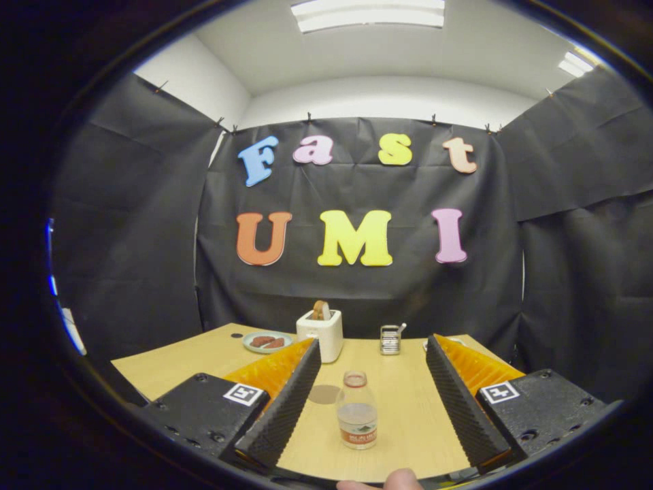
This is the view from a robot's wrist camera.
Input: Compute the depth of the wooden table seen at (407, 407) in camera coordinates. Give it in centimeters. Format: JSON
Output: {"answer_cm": 32.8}
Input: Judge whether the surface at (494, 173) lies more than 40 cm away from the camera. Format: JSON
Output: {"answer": true}
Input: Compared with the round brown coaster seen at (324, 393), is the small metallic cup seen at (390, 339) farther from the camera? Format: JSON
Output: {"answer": true}
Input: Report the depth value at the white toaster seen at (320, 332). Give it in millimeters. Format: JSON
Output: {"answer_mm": 618}
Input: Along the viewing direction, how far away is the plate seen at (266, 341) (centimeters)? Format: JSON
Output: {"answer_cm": 72.6}
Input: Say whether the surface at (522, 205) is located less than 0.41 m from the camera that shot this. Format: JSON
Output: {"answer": false}
